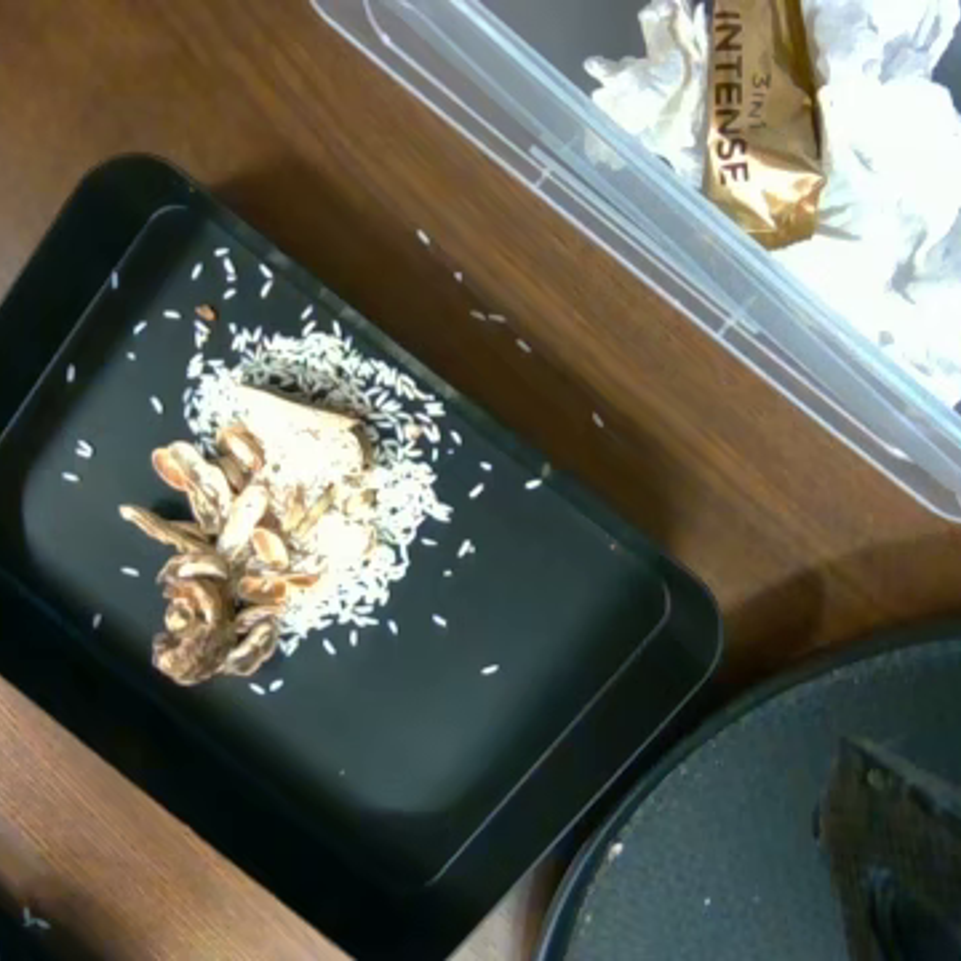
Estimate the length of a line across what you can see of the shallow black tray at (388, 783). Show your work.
Real span ~ 19.2 cm
Edges: (124, 772), (435, 377)
Span in the image = sqrt((435 - 124)**2 + (772 - 377)**2) = 503 px
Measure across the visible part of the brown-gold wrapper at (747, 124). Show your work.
Real span ~ 3.5 cm
Edges: (708, 124), (818, 124)
Span in the image = 818 - 708 = 110 px
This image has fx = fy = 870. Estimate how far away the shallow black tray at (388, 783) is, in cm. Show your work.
Depth = focal length * real span / span in the image = 870 * 19.2 / 503 = 33.2 cm
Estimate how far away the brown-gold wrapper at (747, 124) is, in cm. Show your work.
Depth = focal length * real span / span in the image = 870 * 3.5 / 110 = 27.7 cm
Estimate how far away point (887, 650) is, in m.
0.314
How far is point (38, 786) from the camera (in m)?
0.365
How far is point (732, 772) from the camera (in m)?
0.328
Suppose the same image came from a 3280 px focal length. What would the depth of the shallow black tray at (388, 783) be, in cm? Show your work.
Depth = focal length * real span / span in the image = 3280 * 19.2 / 503 = 125.2 cm
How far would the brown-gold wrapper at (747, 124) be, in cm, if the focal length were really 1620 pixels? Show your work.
Depth = focal length * real span / span in the image = 1620 * 3.5 / 110 = 51.5 cm
